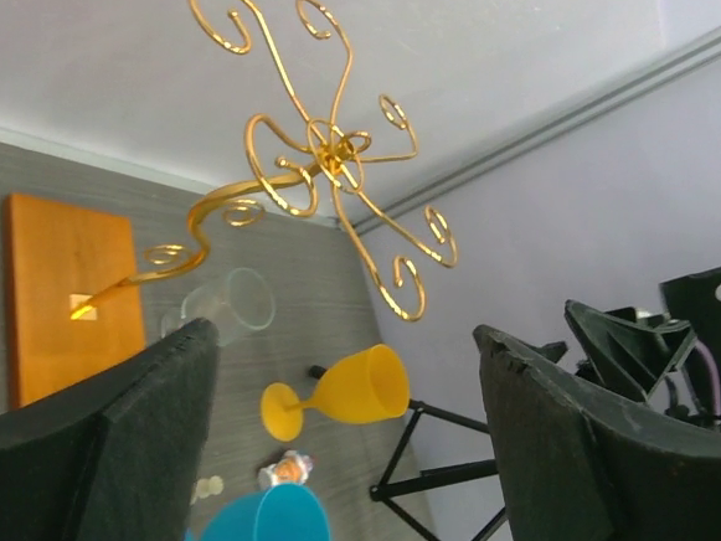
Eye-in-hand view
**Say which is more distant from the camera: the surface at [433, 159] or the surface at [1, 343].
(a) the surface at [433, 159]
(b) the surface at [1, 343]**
a

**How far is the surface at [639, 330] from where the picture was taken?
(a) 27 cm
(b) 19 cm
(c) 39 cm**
c

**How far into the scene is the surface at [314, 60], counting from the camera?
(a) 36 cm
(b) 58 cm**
b

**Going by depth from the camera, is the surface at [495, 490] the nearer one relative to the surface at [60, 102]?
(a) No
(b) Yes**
a

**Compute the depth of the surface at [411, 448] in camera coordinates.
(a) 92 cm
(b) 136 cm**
a

